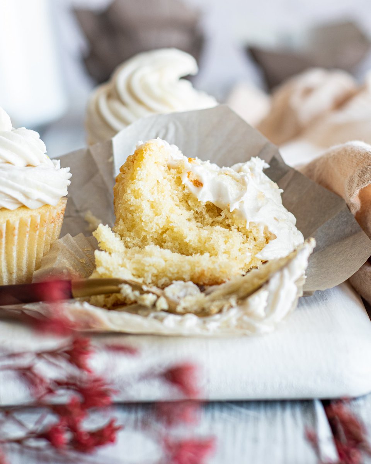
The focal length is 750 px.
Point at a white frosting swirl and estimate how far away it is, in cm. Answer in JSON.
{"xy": [242, 197], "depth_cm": 24.5}
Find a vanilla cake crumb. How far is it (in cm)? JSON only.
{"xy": [191, 219], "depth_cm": 25.1}
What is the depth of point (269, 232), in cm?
24.3
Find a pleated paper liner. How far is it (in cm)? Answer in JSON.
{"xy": [163, 321], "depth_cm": 20.4}
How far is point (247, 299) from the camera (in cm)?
20.7
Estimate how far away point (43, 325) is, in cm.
21.6
